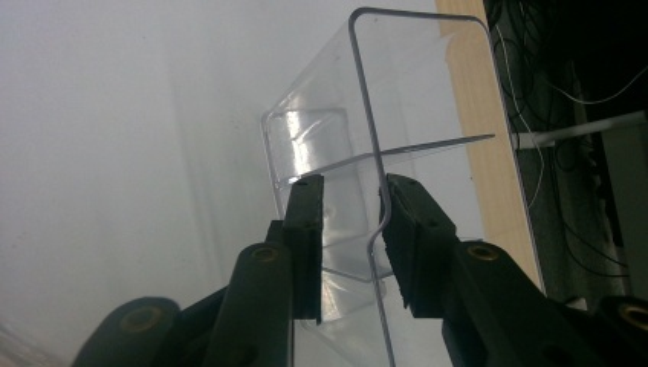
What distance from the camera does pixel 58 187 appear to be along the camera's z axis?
14.2 centimetres

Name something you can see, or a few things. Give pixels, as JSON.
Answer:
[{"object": "holder", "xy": [367, 153]}]

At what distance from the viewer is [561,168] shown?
5.111 ft

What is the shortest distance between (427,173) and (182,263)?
0.17m

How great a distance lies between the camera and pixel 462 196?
261 millimetres

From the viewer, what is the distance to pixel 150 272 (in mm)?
156

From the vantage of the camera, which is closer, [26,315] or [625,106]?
[26,315]

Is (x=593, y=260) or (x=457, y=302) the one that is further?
(x=593, y=260)

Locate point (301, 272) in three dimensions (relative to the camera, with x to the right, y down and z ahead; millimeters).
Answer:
(-5, 20, 75)

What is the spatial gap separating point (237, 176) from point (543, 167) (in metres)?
1.67

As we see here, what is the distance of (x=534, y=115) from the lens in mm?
1500

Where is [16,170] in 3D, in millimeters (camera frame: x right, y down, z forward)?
(-127, -5, 136)

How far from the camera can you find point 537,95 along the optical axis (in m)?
1.53

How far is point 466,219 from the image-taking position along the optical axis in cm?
25.9

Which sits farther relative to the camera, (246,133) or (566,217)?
(566,217)

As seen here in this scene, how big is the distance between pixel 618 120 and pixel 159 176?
1575 millimetres

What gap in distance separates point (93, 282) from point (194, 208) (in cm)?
5.2

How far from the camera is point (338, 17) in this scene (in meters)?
0.23
